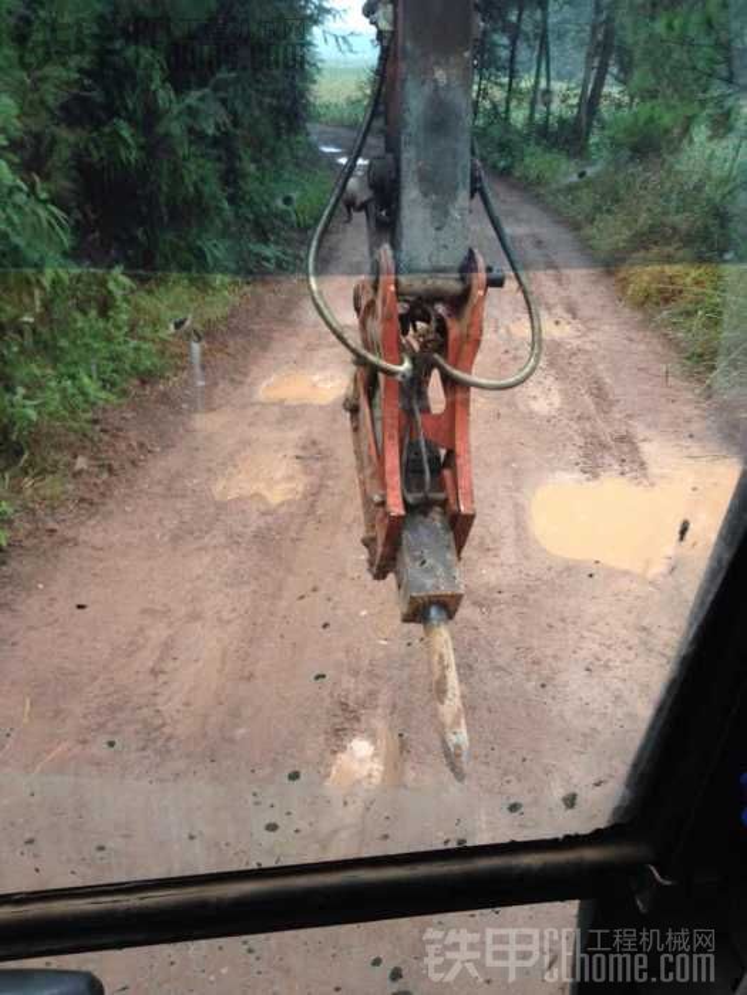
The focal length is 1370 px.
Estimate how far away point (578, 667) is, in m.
5.355
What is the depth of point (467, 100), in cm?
388.1
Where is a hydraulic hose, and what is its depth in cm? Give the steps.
Pixel: (323, 229)
Opposite edges: (346, 348), (386, 39)
Size in pixels = sqrt((386 - 346)**2 + (348 - 39)**2) = 312 px
Actual size ~ 101.4 cm
Depth = focal length * actual size / size in pixels = 1370 * 101.4 / 312 = 445.2 cm
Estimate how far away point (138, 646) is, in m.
5.604
